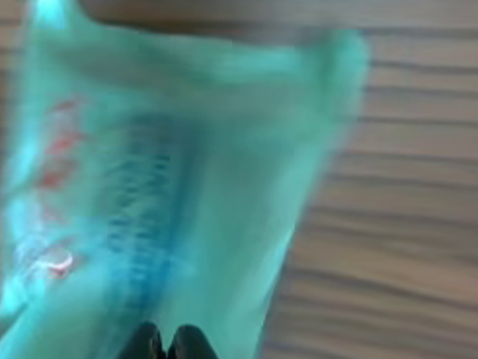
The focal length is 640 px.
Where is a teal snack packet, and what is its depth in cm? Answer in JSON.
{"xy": [176, 129], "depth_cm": 14.3}
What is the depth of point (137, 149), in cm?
14.1
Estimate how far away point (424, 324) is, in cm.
16.7
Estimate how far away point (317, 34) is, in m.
0.159
